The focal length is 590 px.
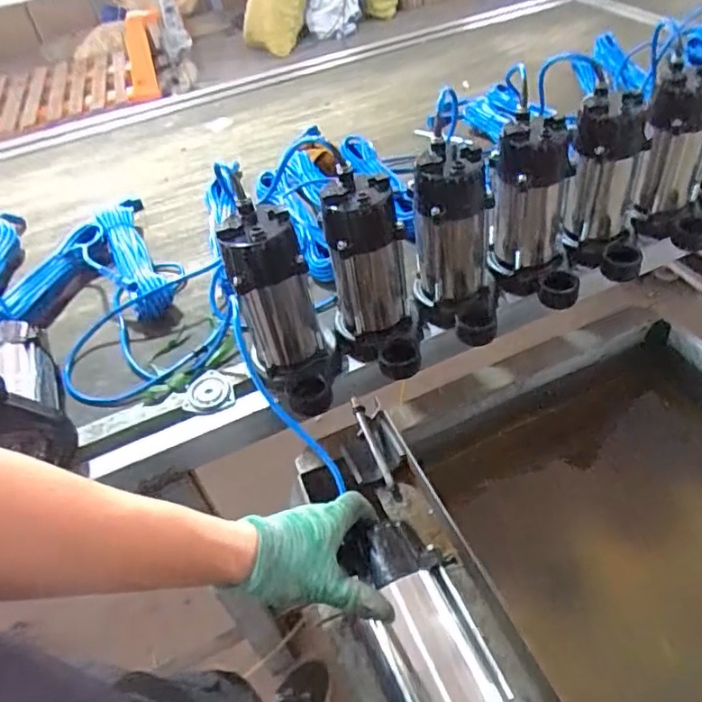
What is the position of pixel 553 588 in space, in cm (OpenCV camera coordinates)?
(25.8, 30.0, 74.7)

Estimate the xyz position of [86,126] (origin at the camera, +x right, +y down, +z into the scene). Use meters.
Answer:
(-0.784, -0.670, 1.801)

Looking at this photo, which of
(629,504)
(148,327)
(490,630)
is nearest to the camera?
(490,630)

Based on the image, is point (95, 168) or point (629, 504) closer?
point (629, 504)

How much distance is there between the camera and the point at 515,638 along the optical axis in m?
0.569

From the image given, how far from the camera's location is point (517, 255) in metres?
0.857

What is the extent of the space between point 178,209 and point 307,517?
90.8 cm

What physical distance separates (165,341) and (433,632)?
0.632 meters

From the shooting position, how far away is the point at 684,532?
76.7 centimetres

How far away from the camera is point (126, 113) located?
1.726 metres

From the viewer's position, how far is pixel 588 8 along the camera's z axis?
5.948ft

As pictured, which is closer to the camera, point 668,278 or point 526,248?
point 526,248

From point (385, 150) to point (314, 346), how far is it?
769mm

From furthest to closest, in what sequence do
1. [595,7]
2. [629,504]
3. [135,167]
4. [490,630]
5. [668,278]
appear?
[668,278], [595,7], [135,167], [629,504], [490,630]

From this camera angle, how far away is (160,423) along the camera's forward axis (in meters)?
0.813

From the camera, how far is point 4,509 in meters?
0.403

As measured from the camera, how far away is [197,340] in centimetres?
93.6

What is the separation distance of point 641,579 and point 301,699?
31.92 inches

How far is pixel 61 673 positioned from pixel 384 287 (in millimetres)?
568

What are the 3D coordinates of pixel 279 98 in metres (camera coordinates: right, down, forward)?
(-0.183, -0.655, 1.537)

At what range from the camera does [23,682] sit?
29.0 centimetres

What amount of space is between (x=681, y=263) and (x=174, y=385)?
179.1 cm

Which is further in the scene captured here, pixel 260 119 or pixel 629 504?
pixel 260 119
